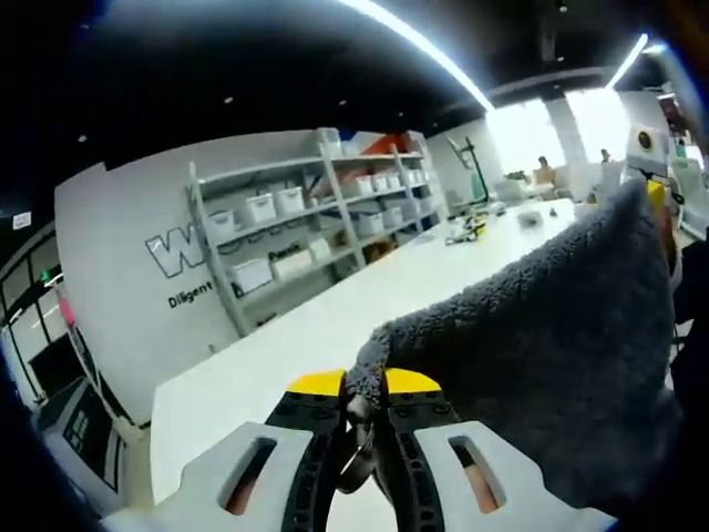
Camera distance of pixel 513,237?
Answer: 0.90m.
i need the depth for pixel 256,244
Answer: 2.51m.
What's the camera depth reading for pixel 352,265?
Answer: 3.20m.
